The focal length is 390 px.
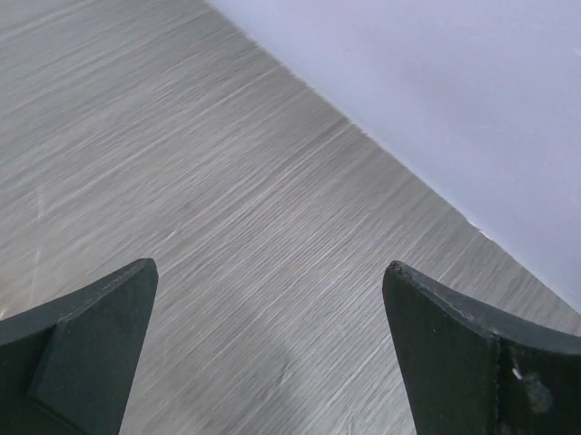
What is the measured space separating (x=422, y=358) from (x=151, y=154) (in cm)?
25.5

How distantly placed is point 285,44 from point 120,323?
1.061 feet

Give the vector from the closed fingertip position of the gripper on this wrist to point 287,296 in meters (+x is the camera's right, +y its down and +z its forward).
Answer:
(0.007, 0.034, 0.116)

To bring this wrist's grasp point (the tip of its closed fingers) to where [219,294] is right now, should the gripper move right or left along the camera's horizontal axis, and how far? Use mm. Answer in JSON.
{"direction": "left", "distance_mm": 38}

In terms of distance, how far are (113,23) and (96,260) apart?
0.243 meters

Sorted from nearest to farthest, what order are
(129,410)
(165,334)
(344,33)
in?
(129,410) < (165,334) < (344,33)

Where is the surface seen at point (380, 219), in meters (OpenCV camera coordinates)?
(0.069, 0.002, 0.304)

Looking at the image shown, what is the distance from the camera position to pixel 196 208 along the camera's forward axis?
0.936 ft

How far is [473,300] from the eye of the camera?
0.337 ft

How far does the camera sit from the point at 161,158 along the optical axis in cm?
30.1

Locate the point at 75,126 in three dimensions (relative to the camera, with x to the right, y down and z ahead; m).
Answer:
(-0.170, -0.072, 0.303)

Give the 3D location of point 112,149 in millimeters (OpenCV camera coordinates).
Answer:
(-138, -52, 298)

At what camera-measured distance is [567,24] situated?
0.708 feet

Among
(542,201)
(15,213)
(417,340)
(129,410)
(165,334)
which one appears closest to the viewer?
(417,340)

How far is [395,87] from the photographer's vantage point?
317 mm

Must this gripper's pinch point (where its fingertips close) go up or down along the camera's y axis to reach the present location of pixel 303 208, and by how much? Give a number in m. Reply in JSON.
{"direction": "up", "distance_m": 0.026}

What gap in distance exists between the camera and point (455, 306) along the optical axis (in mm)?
97

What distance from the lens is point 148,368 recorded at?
231 millimetres

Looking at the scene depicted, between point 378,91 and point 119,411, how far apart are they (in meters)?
0.299

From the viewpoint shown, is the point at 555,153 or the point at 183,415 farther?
the point at 555,153

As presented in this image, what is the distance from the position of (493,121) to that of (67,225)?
0.303 meters

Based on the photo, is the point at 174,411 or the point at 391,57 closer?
the point at 174,411

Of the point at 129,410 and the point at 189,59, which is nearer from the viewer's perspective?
the point at 129,410

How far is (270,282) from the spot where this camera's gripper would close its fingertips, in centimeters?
12.1

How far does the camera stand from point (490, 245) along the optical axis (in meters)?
0.309

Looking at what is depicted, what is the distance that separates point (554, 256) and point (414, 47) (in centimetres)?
18.7

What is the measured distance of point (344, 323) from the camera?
0.262m
